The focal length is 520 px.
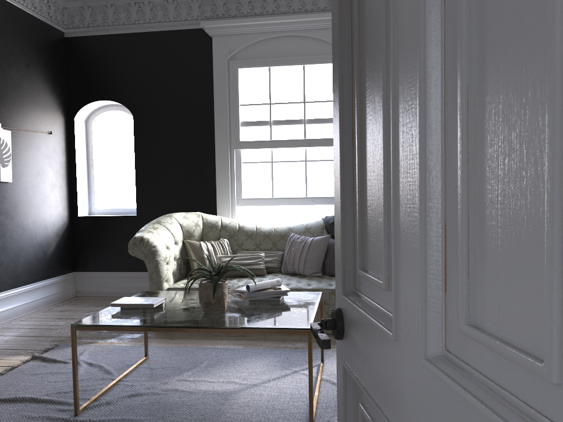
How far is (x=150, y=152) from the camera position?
678 cm

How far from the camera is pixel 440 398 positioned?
71 cm

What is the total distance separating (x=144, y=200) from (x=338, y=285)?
231 inches

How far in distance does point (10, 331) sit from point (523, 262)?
5596 millimetres

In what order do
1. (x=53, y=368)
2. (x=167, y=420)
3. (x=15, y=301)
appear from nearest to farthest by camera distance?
(x=167, y=420)
(x=53, y=368)
(x=15, y=301)

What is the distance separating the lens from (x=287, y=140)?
21.1 feet

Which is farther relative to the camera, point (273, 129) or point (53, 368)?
point (273, 129)

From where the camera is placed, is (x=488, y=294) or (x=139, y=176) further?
(x=139, y=176)

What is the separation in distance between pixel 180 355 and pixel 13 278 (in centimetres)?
266

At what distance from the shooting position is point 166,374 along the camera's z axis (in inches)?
149

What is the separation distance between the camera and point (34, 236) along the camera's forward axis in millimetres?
6140

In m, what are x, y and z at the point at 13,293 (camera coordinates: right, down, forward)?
(-2.98, 0.91, 5.70)

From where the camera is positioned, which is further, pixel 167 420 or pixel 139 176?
pixel 139 176

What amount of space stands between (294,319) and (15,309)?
4045 millimetres

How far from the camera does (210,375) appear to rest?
12.3 ft

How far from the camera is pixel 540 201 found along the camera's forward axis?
516 mm

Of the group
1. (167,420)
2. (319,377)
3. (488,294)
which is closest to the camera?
(488,294)

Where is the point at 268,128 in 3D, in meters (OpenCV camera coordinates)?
(-0.16, -1.03, 6.48)

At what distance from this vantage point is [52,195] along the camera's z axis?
6.53m

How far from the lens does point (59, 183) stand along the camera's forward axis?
6.68 m

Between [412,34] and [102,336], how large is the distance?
4.75 m

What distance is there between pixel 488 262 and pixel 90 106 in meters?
7.13

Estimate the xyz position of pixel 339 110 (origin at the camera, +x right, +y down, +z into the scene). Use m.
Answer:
(0.14, -0.24, 1.24)
